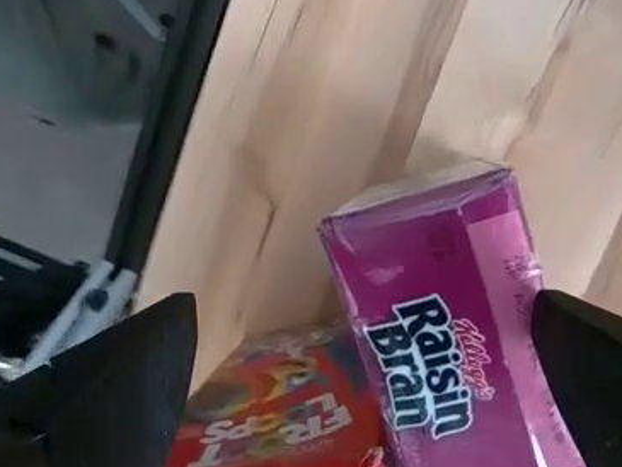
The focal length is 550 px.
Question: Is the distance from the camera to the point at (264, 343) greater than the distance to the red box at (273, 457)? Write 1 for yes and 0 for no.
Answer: 1

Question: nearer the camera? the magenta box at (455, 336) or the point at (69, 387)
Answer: The nearer one is the point at (69, 387).

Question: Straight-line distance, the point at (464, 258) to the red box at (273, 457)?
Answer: I'd say 2.6 in.

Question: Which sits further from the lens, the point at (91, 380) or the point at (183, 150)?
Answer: The point at (183, 150), it's more distant.

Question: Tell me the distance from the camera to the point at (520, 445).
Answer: Its depth is about 4.5 in.

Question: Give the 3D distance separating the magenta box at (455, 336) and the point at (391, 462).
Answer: Around 1.5 in.

